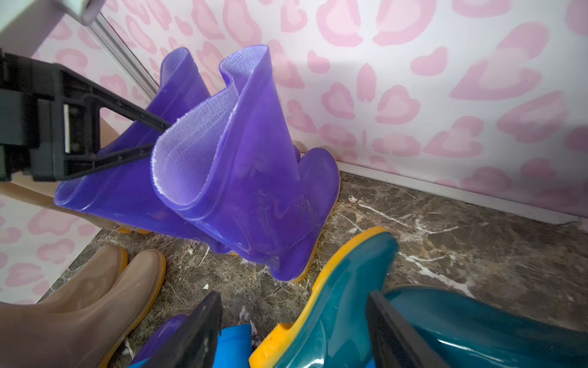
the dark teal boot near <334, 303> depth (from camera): 9.3 inches
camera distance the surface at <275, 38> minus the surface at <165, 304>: -2.1 inches
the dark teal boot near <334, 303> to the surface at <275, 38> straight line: 13.8 inches
